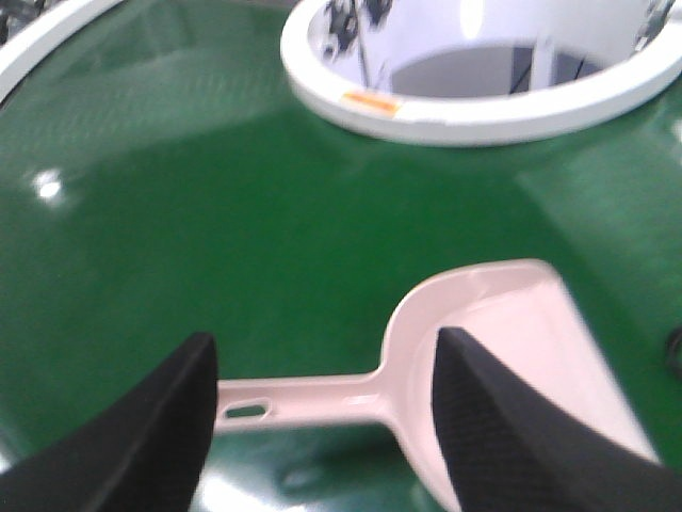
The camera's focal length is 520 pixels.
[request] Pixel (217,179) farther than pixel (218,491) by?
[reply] Around 25.1 cm.
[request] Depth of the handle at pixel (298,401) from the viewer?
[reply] Around 34.1 cm.
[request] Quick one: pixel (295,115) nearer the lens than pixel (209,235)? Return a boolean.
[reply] False
